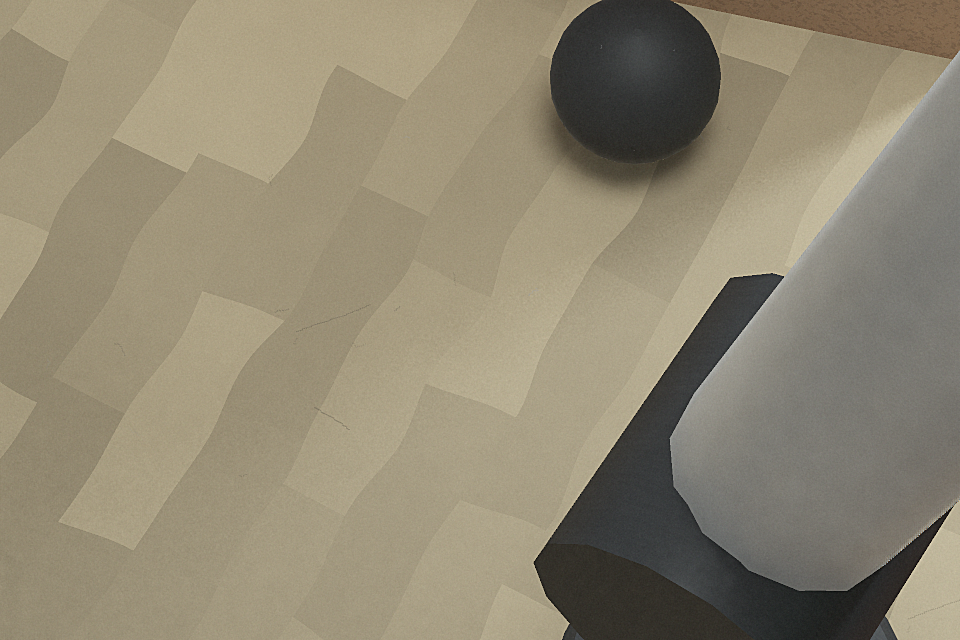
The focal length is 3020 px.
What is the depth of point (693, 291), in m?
1.013
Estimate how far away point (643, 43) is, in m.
0.990
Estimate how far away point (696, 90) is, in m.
0.996
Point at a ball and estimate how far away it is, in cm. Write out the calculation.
Position in the image: (635, 79)
Edge pixels: (550, 82), (720, 82)
Apparent size = 720 - 550 = 170 px
Real size ≈ 5.7 cm
Distance = focal length × real size / apparent size = 3020 × 5.7 / 170 = 101.3 cm
